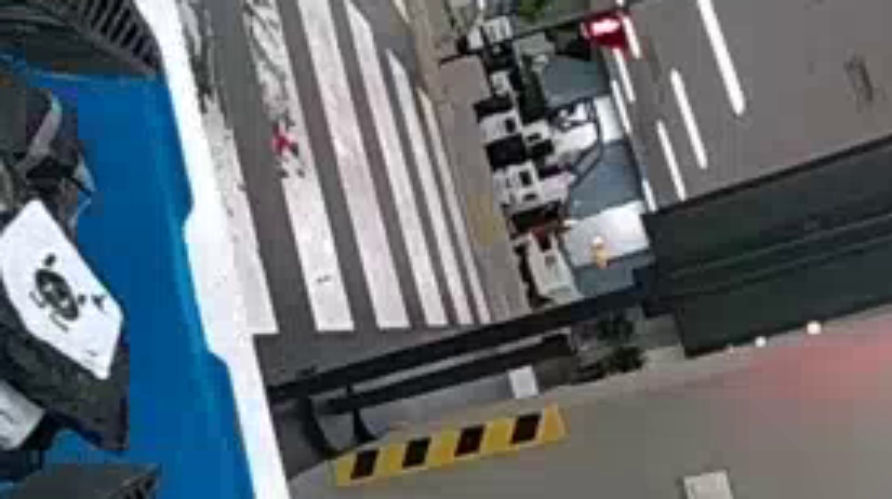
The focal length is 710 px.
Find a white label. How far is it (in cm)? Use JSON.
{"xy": [66, 306], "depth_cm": 28.2}
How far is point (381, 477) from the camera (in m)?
2.40
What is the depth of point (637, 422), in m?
2.18
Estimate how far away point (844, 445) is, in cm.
201.8
